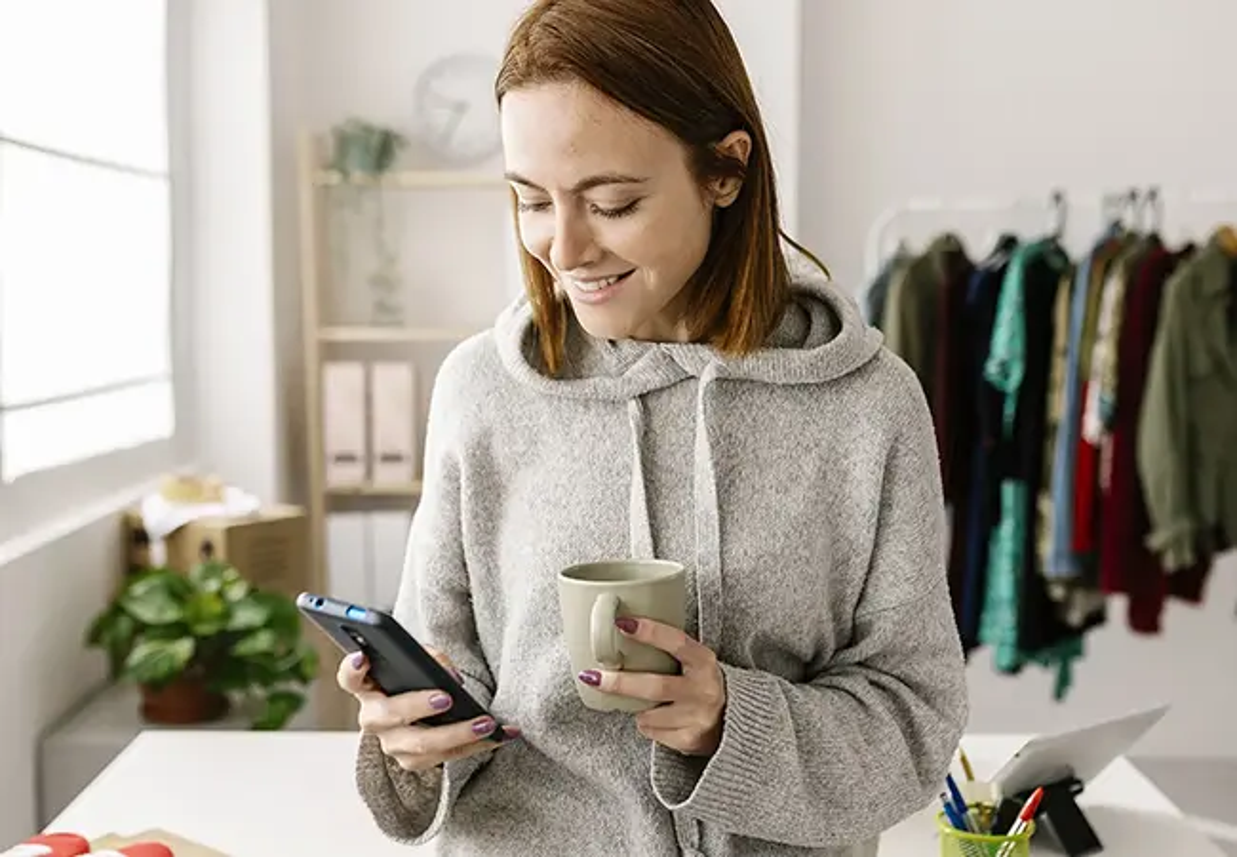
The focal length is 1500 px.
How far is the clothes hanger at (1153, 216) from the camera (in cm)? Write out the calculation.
Opposite edges: (1154, 185), (1150, 236)
Real span across the view: about 12.5 cm
Apparent span = sqrt((1154 - 1150)^2 + (236 - 185)^2) = 51 px
Depth = focal length * real span / apparent span = 1500 * 12.5 / 51 = 367.6 cm
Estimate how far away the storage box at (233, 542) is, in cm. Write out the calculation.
Opposite edges: (121, 550), (308, 550)
Real span across the view: about 37.1 cm
Apparent span = 308 - 121 = 187 px
Depth = focal length * real span / apparent span = 1500 * 37.1 / 187 = 297.6 cm
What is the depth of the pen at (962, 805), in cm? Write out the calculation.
Opposite edges: (947, 774), (971, 831)
Real span across the view: about 5.3 cm
Apparent span = sqrt((971 - 947)^2 + (831 - 774)^2) = 62 px
Depth = focal length * real span / apparent span = 1500 * 5.3 / 62 = 128.2 cm
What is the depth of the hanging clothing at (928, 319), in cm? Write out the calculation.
Opposite edges: (956, 237), (920, 385)
Real span across the view: about 34.5 cm
Apparent span = sqrt((956 - 920)^2 + (385 - 237)^2) = 152 px
Depth = focal length * real span / apparent span = 1500 * 34.5 / 152 = 340.5 cm
